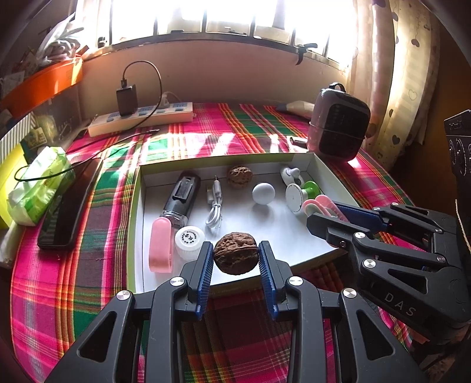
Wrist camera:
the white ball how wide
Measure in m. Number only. 0.026
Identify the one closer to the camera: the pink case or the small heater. pink case
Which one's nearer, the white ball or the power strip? white ball
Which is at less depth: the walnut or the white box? walnut
